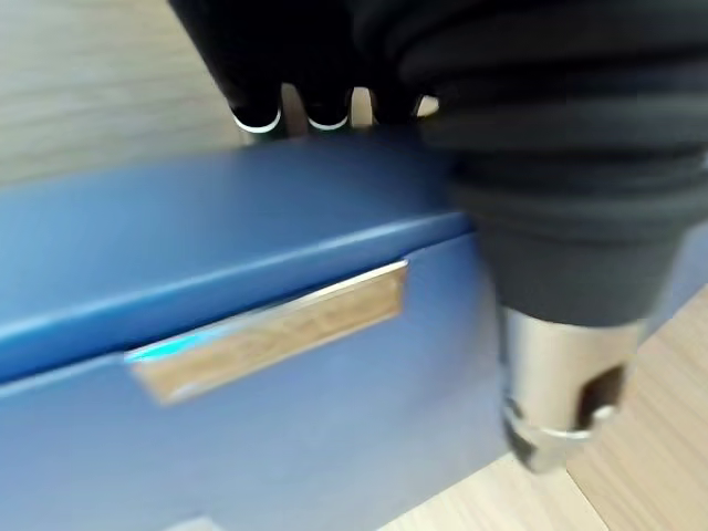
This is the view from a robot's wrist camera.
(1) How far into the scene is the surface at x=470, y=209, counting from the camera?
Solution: 2.9 inches.
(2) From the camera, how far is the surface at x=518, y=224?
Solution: 2.7 inches.
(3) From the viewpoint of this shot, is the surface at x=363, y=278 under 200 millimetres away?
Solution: Yep.
